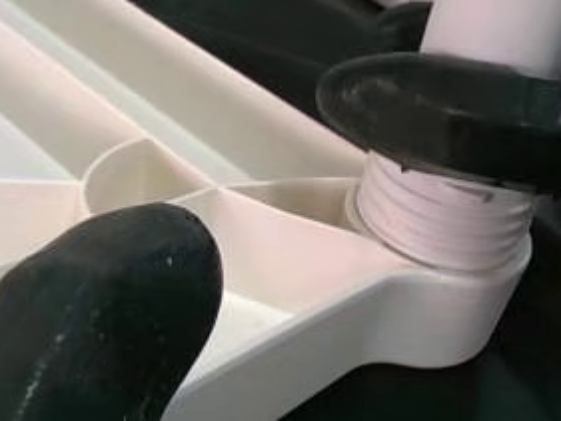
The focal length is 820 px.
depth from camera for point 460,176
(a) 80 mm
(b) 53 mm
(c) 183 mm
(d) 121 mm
c
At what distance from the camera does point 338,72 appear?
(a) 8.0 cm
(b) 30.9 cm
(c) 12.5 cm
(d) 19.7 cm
d
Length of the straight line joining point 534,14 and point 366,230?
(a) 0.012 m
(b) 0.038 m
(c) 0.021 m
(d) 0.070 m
d
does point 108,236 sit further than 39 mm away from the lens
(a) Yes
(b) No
a
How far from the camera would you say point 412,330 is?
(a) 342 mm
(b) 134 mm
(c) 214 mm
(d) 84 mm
c
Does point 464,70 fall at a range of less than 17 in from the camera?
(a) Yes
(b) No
a
